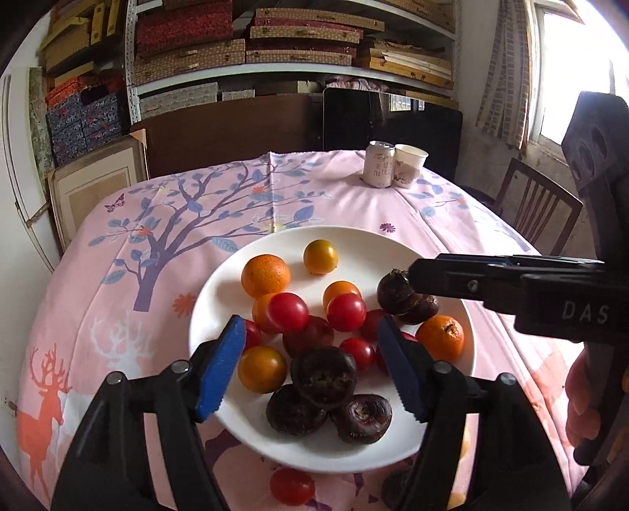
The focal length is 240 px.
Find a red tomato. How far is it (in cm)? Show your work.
Pixel: (346, 309)
Endpoints: (327, 312), (366, 312)
Size in the image = 366 - 327 = 39 px
Real size ~ 3.1 cm
Distance = focal length * real size / size in the image = 240 * 3.1 / 39 = 19.1 cm
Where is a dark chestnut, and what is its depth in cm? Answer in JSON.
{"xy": [322, 373], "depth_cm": 14.0}
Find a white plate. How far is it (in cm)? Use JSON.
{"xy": [368, 256], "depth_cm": 28.5}
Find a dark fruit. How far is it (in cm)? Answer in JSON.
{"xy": [291, 414], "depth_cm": 13.9}
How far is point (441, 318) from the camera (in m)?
0.183
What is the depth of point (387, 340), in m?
0.106
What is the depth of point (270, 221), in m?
0.372
